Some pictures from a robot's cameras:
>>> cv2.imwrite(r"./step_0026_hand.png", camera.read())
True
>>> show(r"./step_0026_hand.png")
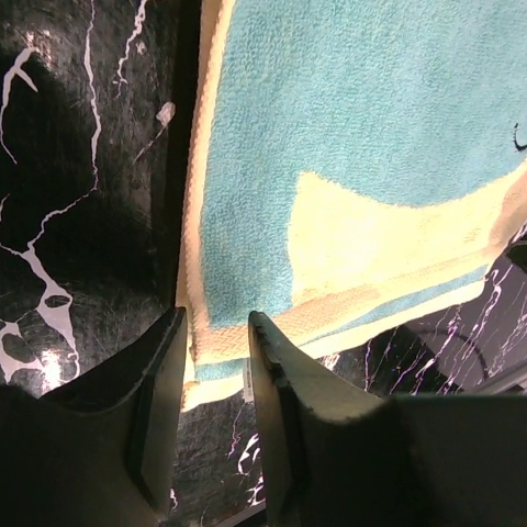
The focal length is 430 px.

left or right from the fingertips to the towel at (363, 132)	right
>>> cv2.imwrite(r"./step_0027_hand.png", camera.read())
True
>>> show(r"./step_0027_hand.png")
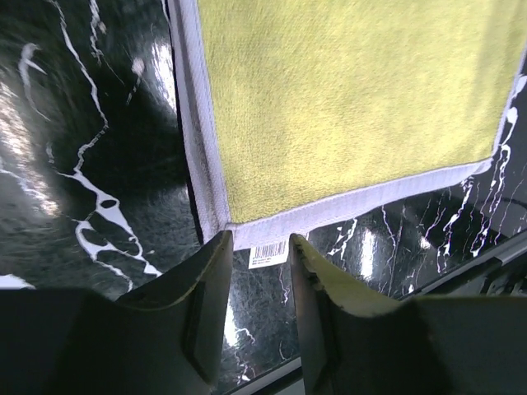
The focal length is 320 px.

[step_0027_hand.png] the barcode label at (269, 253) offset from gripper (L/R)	0.5 cm right
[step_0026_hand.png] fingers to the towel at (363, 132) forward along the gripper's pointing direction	5.9 cm
